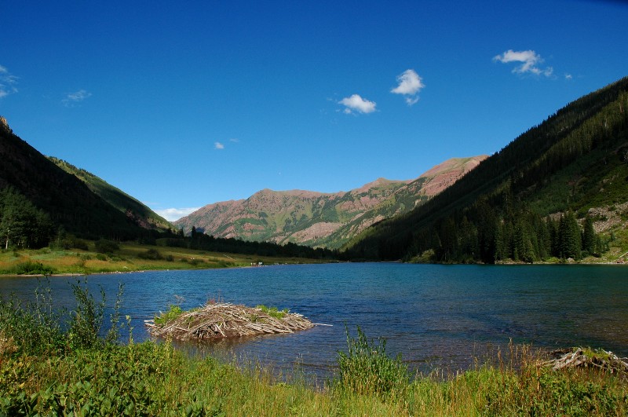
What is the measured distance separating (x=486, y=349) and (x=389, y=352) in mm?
6110

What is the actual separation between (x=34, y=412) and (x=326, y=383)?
1011 centimetres

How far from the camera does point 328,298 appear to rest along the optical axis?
5647 cm

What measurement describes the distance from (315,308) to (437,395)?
35.0m

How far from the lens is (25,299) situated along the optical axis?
43625 mm

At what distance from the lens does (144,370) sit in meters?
11.2

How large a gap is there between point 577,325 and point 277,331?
23686 mm

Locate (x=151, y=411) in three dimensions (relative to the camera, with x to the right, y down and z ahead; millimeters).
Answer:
(-3102, 3876, 7727)

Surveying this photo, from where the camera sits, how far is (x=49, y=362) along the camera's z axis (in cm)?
1163

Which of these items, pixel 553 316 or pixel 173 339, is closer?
pixel 173 339

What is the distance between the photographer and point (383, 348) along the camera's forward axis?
14914 mm

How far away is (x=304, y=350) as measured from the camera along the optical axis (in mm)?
24734

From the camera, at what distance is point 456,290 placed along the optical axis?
65.9 m

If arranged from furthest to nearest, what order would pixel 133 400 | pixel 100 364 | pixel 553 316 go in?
pixel 553 316 → pixel 100 364 → pixel 133 400

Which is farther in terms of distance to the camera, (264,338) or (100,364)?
(264,338)

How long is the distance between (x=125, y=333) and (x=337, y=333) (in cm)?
1554

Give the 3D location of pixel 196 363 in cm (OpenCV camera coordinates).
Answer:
(-485, 642, 1667)

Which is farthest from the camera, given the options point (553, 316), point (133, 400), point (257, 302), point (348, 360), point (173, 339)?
point (257, 302)

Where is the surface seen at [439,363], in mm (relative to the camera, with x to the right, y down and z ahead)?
(6758, 8294, 21656)

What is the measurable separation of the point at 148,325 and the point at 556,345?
1142 inches

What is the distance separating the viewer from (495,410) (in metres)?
10.9

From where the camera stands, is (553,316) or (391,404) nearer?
(391,404)

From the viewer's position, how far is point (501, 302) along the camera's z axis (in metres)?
49.0
